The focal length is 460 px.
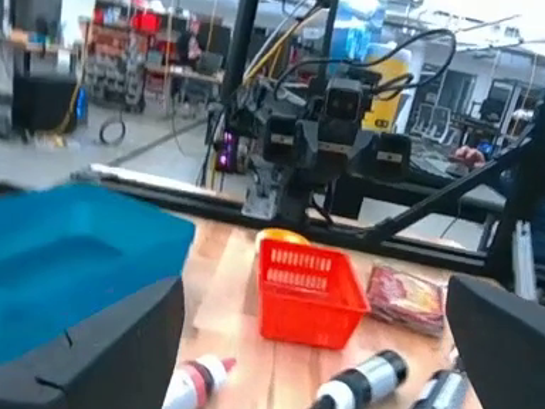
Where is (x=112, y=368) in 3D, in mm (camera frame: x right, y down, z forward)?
(-25, 25, 70)

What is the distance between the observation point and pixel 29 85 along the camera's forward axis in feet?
13.419

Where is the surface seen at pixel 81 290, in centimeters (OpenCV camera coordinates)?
(-16.2, 7.3, 38.9)

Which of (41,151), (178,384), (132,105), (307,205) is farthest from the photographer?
(132,105)

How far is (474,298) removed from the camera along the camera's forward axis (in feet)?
0.309

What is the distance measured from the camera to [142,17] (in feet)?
15.097

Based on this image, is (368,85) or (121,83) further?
(121,83)

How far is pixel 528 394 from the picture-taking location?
3.05 inches

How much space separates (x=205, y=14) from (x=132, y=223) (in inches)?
177.47

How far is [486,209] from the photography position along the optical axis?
1101 millimetres

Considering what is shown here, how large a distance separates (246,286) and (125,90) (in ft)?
15.210

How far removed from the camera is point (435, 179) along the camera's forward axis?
3.632 feet

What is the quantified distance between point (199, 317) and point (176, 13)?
15.354ft

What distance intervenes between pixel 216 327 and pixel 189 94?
15.174 ft

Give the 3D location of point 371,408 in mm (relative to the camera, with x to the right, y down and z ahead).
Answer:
(86, 178, 397)

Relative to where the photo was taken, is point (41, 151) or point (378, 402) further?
point (41, 151)

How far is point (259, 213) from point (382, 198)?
0.453 metres

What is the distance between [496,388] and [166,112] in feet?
16.473

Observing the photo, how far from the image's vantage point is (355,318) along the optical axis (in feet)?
1.463

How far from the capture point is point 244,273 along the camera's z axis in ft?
1.981

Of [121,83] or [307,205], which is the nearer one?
[307,205]

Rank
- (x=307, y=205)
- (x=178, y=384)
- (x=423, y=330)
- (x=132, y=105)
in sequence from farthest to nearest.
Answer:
(x=132, y=105) > (x=307, y=205) > (x=423, y=330) > (x=178, y=384)

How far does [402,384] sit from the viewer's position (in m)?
0.417
